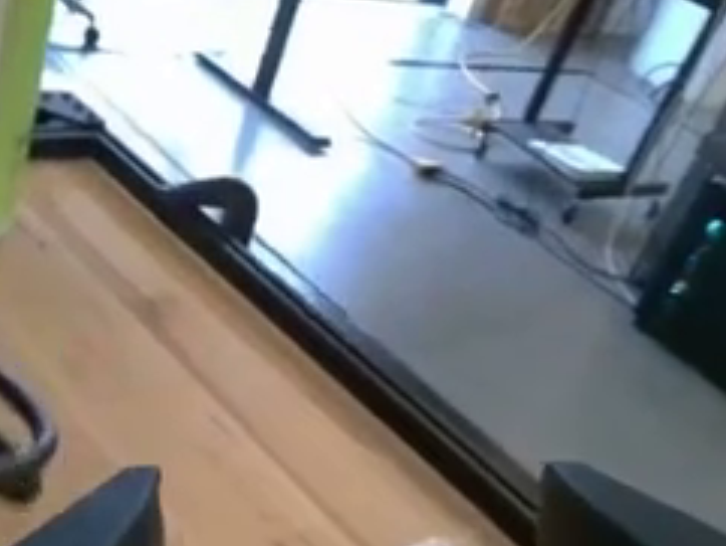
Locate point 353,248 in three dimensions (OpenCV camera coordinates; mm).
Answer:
(-34, -69, 2955)

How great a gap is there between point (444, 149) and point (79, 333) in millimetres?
3379

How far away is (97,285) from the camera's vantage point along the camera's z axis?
638mm

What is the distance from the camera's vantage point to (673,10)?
4379 millimetres

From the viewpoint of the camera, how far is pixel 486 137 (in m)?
4.157

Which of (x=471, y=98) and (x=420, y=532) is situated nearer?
(x=420, y=532)

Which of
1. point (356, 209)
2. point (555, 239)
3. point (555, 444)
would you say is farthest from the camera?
point (555, 239)

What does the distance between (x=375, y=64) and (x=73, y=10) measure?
150.3cm

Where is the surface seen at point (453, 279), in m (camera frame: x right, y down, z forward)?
(0.268, 0.022, 3.017)

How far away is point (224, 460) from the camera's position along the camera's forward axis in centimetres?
53.5

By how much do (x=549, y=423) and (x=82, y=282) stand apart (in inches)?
78.83

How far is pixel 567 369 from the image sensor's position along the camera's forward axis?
9.120 feet

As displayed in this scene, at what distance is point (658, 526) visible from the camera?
8.8 cm

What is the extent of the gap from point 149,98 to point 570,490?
344.0cm

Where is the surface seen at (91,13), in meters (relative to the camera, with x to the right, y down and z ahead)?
(-1.050, -0.996, 3.733)

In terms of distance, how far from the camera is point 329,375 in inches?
25.43

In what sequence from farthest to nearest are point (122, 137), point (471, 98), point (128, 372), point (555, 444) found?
1. point (471, 98)
2. point (555, 444)
3. point (122, 137)
4. point (128, 372)

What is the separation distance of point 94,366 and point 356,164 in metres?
3.014

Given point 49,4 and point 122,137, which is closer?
point 49,4

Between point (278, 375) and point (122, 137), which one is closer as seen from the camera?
point (278, 375)

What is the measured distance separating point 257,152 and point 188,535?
2892 mm

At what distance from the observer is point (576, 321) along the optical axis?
120.87 inches

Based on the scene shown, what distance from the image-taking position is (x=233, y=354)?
0.626 m
